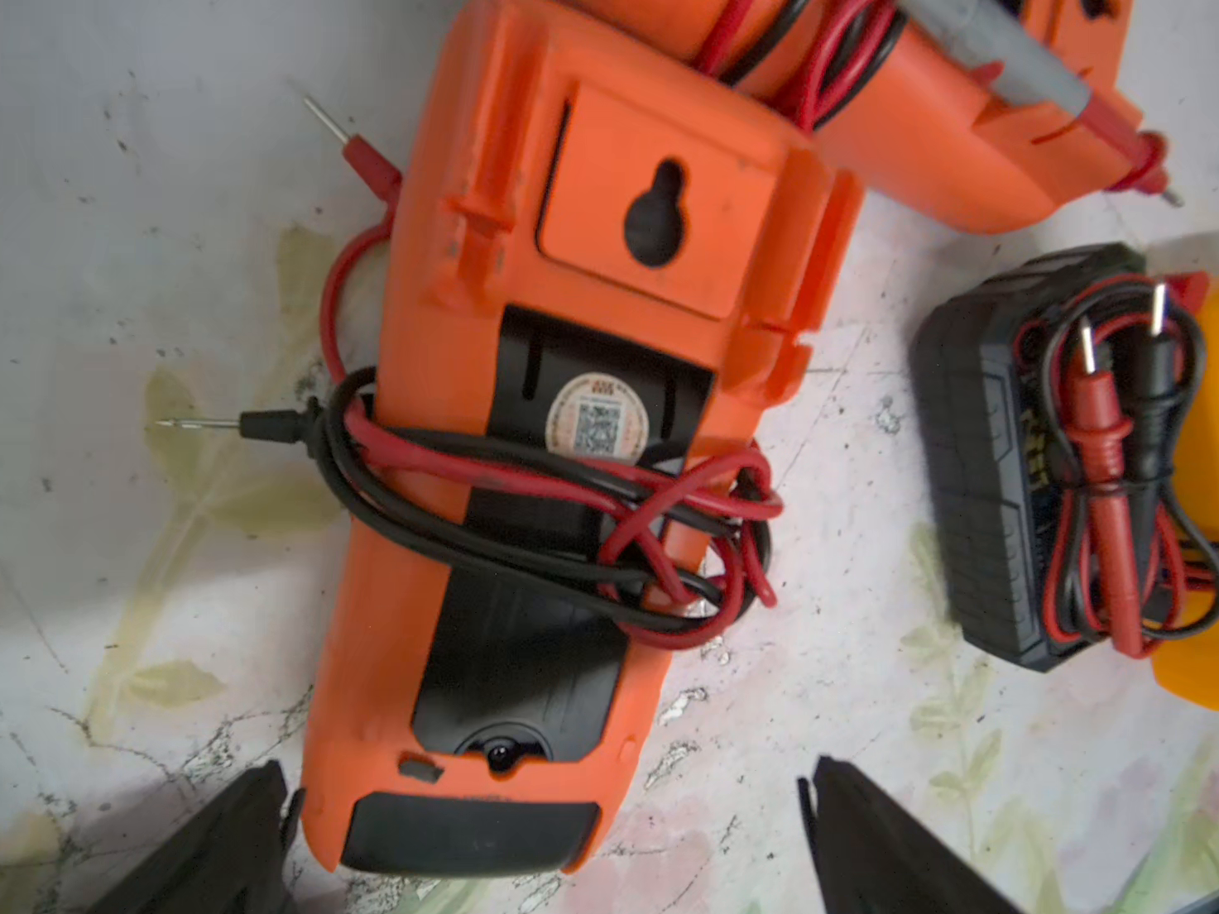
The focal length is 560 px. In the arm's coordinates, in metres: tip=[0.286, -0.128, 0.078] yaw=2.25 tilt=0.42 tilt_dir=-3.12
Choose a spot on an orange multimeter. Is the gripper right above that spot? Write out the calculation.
Orange multimeter: pixel (622, 222)
Spot straight below the gripper: (521, 722)
Offset right in the image ~ 0.016 m
Offset up in the image ~ 0.091 m
Image right, in the arm's axes = (cos(yaw), sin(yaw)) = (cos(2.25), sin(2.25)) = (-0.628, 0.778)
Image up, in the arm's axes = (-sin(yaw), cos(yaw)) = (-0.778, -0.628)
Move = offset right * image right + offset up * image up = 0.016 * (-0.628, 0.778) + 0.091 * (-0.778, -0.628) = (-0.081, -0.045) m
New position = tip + move = (0.286, -0.128) + (-0.081, -0.045) = (0.205, -0.173) m
Length of the move = sqrt((-0.081)**2 + (-0.045)**2) = 0.093 m
Lined up (within 0.02 m)? 0.093 >= 0.02, so no
